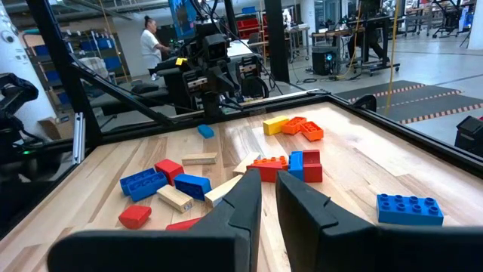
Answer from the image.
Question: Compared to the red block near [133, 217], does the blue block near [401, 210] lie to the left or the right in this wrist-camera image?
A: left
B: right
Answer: B

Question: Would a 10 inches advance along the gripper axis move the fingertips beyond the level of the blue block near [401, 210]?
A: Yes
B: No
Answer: A

